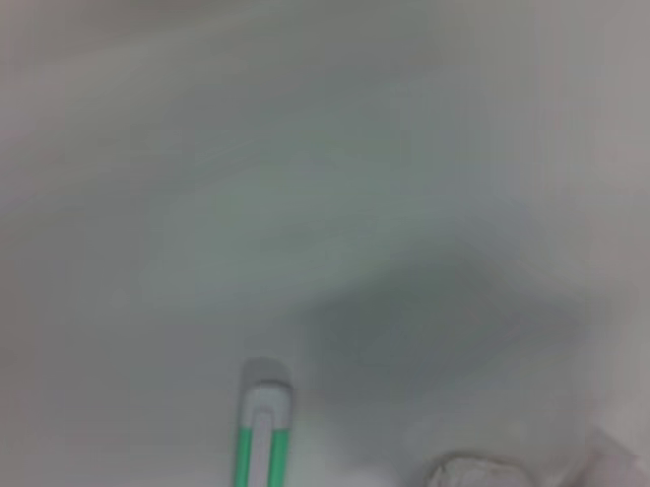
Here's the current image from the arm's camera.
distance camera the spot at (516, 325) 7.8 inches
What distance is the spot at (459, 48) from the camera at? 8.2 inches
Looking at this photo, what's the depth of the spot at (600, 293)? 7.8 inches
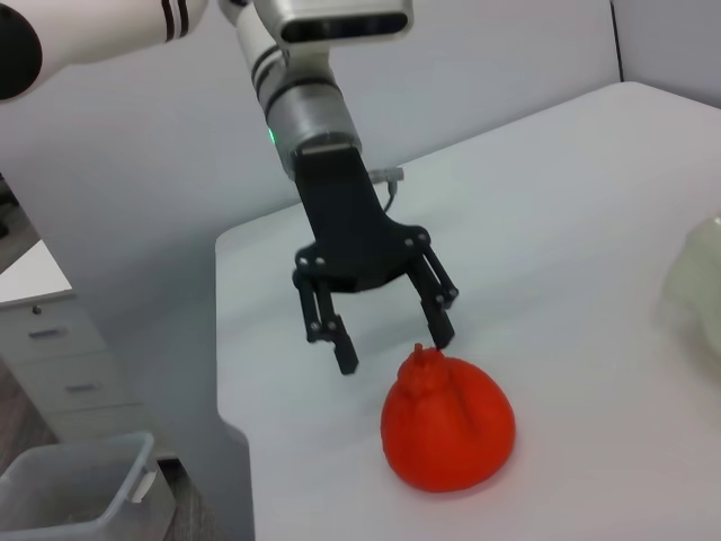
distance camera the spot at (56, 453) 65.2 inches
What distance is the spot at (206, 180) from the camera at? 34.6 inches
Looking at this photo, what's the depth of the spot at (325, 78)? 20.0 inches
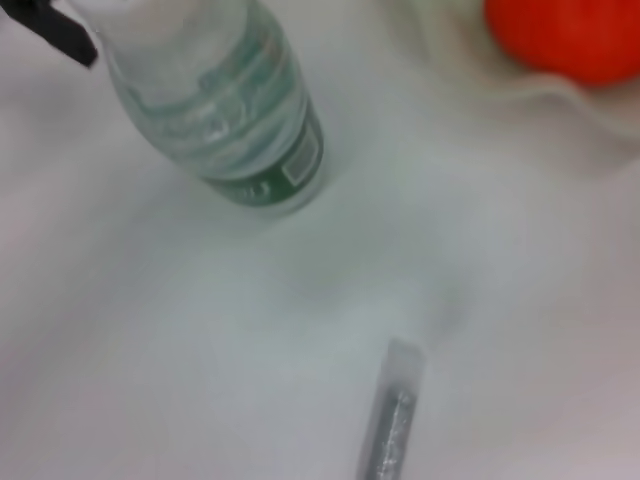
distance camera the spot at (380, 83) 12.0 inches
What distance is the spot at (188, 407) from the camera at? 11.4 inches
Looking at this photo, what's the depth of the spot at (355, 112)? 12.0 inches
